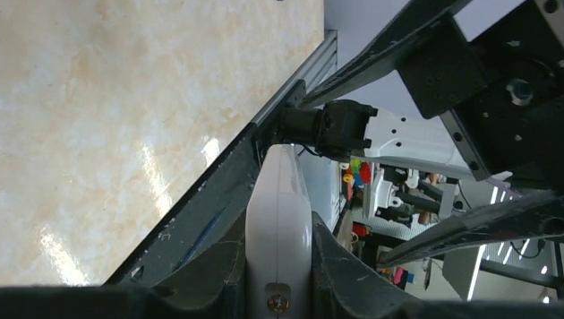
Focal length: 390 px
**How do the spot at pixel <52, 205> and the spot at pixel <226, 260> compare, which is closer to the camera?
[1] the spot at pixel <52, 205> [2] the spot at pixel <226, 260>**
[2] the spot at pixel <226, 260>

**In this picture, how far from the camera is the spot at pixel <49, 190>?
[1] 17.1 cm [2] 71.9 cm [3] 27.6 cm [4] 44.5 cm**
[3] 27.6 cm

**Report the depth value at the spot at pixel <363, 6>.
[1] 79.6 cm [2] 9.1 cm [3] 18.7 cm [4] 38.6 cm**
[1] 79.6 cm

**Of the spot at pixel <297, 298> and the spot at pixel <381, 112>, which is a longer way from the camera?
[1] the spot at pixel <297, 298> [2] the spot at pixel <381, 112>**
[2] the spot at pixel <381, 112>

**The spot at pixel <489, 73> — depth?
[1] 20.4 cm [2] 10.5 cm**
[1] 20.4 cm

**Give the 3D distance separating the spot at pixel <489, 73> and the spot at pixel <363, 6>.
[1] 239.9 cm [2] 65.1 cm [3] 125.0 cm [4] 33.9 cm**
[2] 65.1 cm

